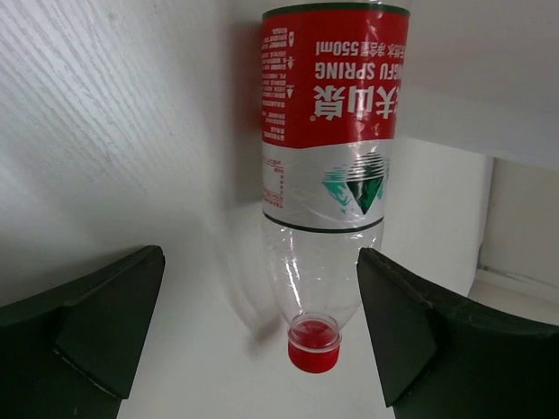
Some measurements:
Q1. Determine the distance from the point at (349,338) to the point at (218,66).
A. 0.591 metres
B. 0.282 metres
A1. B. 0.282 metres

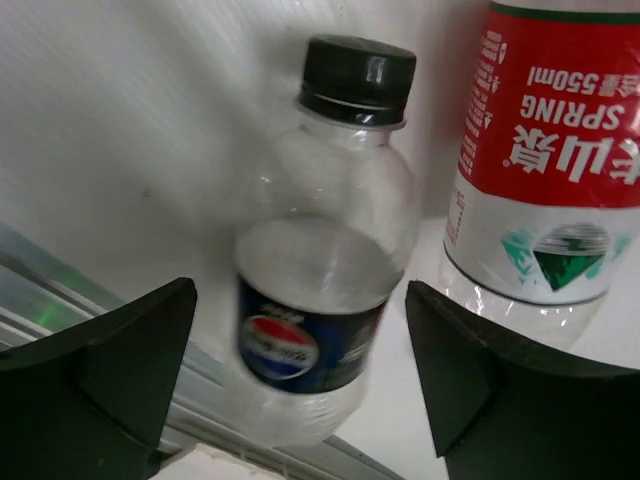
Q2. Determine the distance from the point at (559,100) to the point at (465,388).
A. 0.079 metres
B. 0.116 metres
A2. A. 0.079 metres

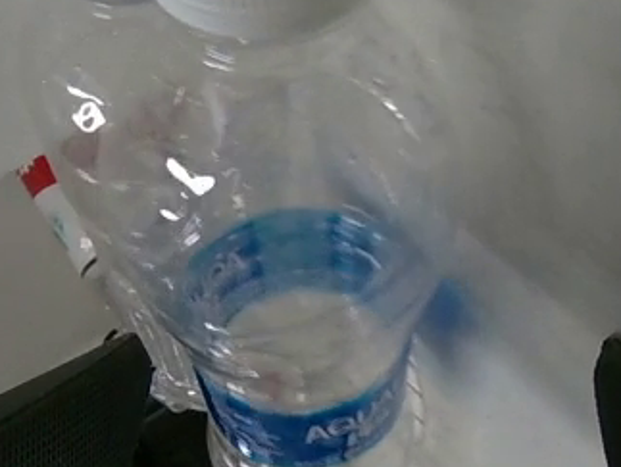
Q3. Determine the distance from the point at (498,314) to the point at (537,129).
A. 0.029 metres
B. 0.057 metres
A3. B. 0.057 metres

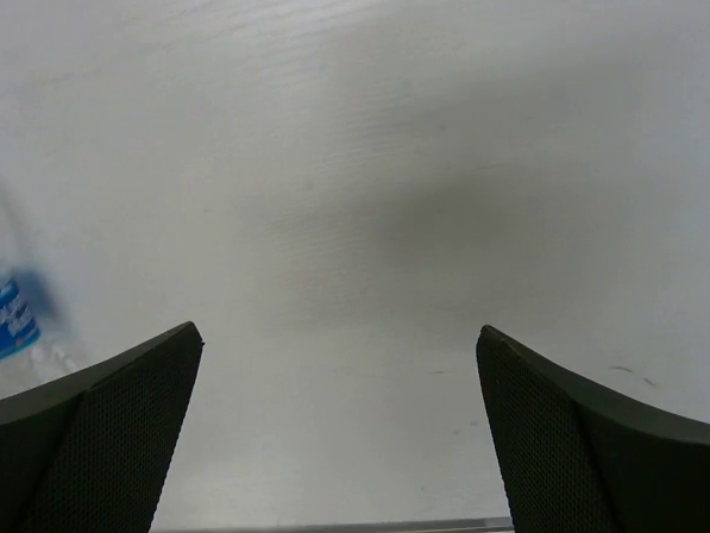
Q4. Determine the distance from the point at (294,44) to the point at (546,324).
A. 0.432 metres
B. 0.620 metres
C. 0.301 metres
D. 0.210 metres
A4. D. 0.210 metres

